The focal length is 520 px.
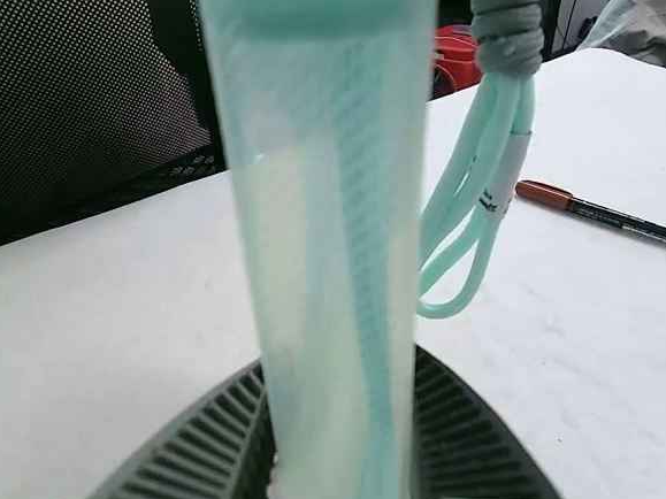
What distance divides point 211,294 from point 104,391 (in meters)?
0.087

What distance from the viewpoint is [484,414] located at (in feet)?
0.337

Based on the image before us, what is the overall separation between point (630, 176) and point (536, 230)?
0.350 feet

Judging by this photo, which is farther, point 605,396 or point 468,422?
point 605,396

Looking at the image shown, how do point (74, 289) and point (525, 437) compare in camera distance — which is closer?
point (525, 437)

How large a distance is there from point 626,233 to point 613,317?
8.6 centimetres

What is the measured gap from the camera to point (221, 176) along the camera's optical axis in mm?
463

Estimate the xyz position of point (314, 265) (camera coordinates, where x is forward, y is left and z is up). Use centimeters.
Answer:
(10.9, 0.4, -0.3)

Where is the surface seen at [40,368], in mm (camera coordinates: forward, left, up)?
(301, 170, -69)

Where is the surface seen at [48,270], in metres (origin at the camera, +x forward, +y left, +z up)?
(0.375, 0.206, -0.015)

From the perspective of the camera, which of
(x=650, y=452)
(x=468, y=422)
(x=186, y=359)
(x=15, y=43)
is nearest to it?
(x=468, y=422)

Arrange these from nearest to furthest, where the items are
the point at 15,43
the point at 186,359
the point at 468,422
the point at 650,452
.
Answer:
the point at 468,422, the point at 650,452, the point at 186,359, the point at 15,43

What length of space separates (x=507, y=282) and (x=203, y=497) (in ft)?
0.897

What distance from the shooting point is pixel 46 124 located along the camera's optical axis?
20.40 inches

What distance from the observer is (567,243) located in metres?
0.348

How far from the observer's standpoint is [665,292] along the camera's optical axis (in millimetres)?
303

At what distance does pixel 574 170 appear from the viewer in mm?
418

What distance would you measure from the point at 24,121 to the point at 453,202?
1.672ft

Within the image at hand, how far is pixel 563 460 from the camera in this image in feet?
0.750

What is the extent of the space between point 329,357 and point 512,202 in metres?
0.315

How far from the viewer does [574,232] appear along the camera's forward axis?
356 millimetres

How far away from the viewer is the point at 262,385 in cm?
11.7

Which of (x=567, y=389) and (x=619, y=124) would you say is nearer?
(x=567, y=389)
